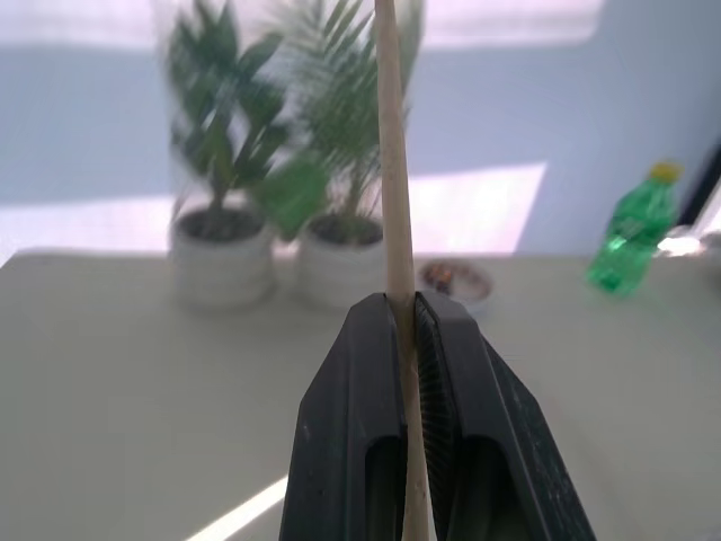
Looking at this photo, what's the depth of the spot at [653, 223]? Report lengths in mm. 485 millimetres
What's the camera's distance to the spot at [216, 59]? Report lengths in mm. 371 millimetres
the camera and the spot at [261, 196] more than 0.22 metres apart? yep
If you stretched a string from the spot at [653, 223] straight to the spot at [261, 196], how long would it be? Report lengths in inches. 16.7 inches
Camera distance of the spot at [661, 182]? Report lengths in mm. 477 millimetres
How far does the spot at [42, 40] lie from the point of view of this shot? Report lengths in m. 0.537 metres
